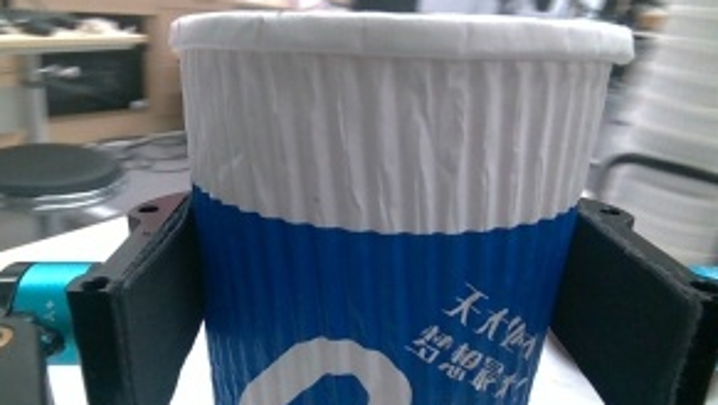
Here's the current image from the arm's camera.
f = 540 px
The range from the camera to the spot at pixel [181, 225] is 8 centimeters.
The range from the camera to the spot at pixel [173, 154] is 255 centimeters.
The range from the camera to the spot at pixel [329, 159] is 6 centimeters.
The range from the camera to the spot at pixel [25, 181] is 100 centimeters.
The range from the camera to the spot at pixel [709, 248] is 29 centimeters.
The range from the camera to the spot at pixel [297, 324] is 7 centimeters.
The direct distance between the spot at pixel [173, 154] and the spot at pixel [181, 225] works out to 263 centimeters.
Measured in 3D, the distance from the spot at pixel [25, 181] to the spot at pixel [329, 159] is 113 centimeters.
